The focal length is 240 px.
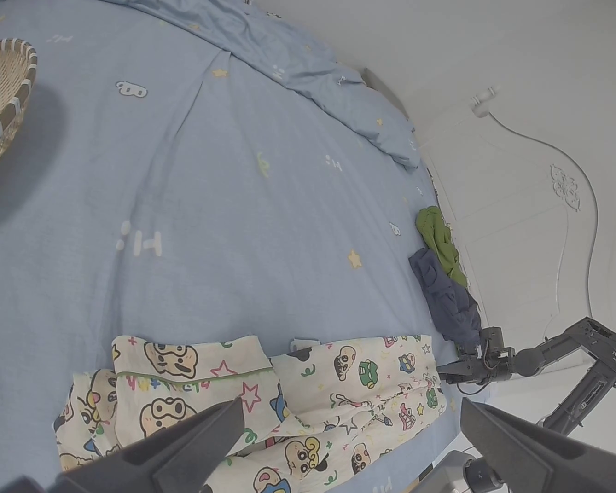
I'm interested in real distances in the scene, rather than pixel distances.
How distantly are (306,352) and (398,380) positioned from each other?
189 millimetres

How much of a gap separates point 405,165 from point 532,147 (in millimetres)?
622

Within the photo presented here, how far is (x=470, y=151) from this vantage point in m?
1.004

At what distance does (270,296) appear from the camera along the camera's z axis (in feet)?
0.964

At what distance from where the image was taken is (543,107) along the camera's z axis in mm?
727

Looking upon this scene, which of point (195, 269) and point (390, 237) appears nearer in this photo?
point (195, 269)

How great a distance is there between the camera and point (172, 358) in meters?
0.192

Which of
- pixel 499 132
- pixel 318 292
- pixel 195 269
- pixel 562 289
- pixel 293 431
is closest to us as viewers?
pixel 293 431

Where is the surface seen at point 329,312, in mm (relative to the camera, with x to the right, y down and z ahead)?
(31, 96, 341)

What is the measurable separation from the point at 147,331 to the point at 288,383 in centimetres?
15.5

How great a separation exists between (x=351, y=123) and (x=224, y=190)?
531 mm

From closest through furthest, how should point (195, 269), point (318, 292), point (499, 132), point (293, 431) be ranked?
point (293, 431)
point (195, 269)
point (318, 292)
point (499, 132)

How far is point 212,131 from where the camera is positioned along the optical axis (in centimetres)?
35.2

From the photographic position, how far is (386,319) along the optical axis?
41.8 cm

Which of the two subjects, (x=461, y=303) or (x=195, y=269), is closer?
(x=195, y=269)

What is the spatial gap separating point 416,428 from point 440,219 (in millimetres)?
612

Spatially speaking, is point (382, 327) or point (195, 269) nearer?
point (195, 269)

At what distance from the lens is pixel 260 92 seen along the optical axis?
48.5cm

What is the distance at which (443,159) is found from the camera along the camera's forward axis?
3.695 feet

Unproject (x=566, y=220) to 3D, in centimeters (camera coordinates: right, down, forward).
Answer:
(95.6, -15.0, 58.9)

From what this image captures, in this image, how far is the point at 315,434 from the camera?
206 millimetres

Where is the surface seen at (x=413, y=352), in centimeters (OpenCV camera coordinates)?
(20.9, 21.0, 41.5)

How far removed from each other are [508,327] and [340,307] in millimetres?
808
